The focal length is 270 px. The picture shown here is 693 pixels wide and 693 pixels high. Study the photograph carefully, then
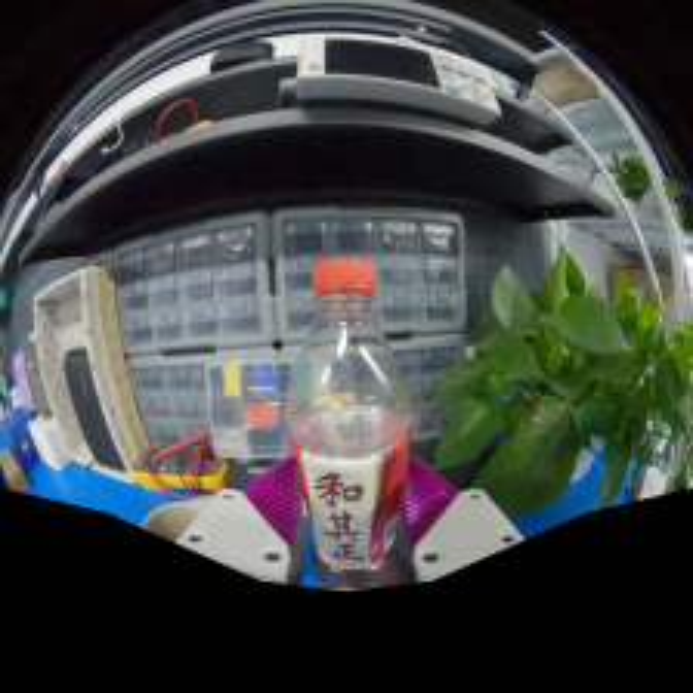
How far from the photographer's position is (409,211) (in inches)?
13.30

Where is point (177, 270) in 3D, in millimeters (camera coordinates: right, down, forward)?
(-243, -106, 319)

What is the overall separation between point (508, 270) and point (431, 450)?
0.235 m

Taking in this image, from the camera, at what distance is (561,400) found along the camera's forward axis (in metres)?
0.172

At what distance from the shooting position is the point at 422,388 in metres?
0.404

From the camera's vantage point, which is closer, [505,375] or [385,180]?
[505,375]

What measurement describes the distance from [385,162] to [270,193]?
0.219 m

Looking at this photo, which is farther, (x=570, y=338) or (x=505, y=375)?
(x=505, y=375)

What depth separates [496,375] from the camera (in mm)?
258

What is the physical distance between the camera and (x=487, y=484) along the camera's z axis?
18.5cm

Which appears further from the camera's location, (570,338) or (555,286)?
(555,286)

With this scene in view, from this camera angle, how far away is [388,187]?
41.0 centimetres

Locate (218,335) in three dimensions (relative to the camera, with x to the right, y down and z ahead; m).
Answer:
(-0.181, -0.013, 0.346)

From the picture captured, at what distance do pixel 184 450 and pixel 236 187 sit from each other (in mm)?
416

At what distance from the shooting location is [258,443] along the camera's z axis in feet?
1.056

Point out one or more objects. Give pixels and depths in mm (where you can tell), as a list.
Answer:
- clear plastic water bottle [344,419]
- leafy green plant [558,372]: 211 mm
- orange cap [344,279]

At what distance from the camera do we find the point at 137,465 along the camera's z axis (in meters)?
0.288
